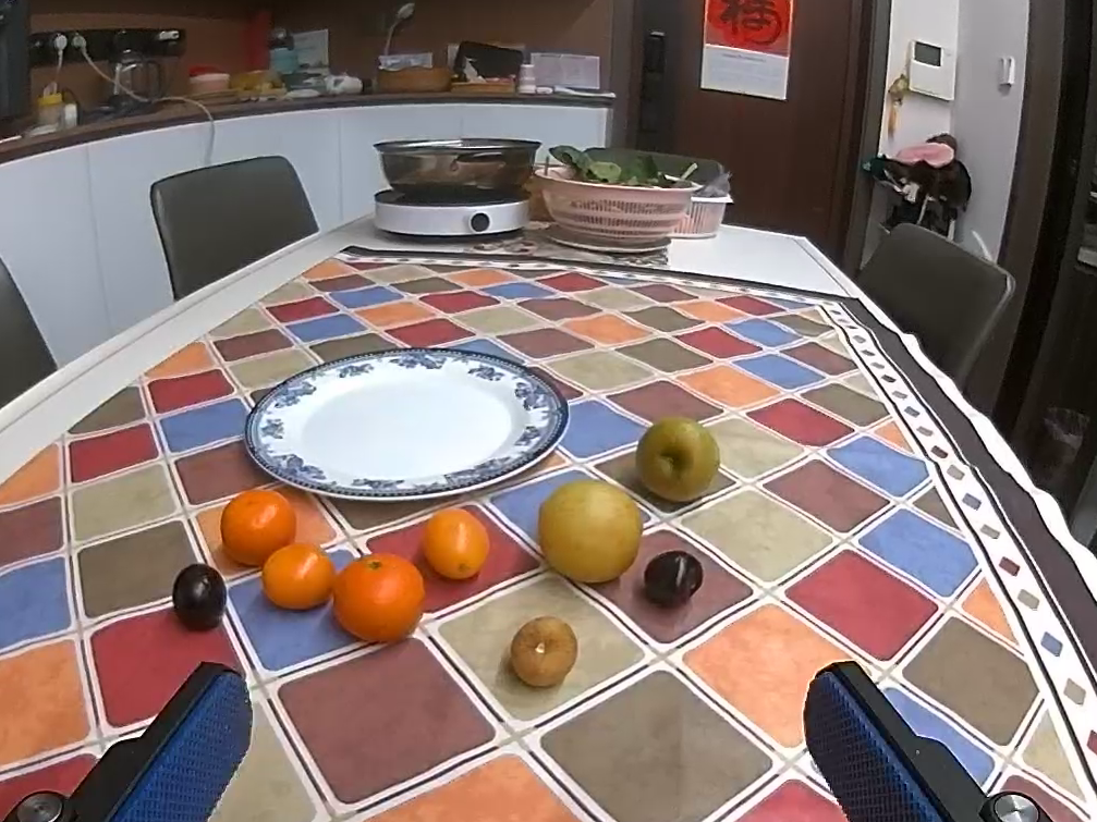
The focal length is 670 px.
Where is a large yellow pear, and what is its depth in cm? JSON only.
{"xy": [589, 530], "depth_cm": 30.4}
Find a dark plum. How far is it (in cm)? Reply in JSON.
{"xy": [199, 596], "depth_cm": 27.7}
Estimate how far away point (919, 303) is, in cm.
78.5
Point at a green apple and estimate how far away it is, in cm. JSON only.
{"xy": [678, 458], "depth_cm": 37.1}
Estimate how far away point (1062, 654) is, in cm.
27.2
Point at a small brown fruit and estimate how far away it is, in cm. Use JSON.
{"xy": [543, 650], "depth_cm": 25.9}
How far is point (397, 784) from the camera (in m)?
0.224
